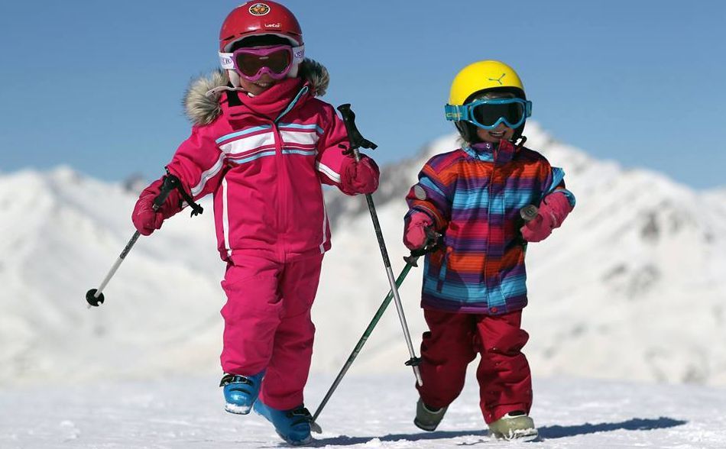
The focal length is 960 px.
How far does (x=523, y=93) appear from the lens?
586cm

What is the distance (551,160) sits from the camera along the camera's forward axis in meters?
68.0

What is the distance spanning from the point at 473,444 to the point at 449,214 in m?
1.36

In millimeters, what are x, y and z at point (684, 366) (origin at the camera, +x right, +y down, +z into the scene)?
(10210, 4528, 30500)

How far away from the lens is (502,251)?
573cm

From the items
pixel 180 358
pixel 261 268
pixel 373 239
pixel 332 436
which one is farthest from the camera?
pixel 373 239

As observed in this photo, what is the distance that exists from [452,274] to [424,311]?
1.31 ft

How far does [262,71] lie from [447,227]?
144cm

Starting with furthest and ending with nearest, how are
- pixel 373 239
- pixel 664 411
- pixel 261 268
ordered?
1. pixel 373 239
2. pixel 664 411
3. pixel 261 268

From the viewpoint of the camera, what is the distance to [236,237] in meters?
5.39

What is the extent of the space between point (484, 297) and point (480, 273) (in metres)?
0.14

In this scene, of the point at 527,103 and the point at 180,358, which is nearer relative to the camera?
the point at 527,103

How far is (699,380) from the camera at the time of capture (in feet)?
97.8

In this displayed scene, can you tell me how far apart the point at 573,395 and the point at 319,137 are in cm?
579

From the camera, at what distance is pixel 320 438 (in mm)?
6484

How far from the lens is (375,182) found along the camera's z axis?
5457 mm

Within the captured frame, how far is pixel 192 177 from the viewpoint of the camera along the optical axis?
212 inches

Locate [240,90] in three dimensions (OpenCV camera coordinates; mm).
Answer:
(-710, -777, 5559)

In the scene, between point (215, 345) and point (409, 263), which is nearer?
point (409, 263)

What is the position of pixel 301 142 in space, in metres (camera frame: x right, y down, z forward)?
(-0.35, -0.47, 5.44)

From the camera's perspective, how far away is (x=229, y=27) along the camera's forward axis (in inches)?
216

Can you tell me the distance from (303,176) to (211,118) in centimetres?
63

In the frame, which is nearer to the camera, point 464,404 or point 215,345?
point 464,404
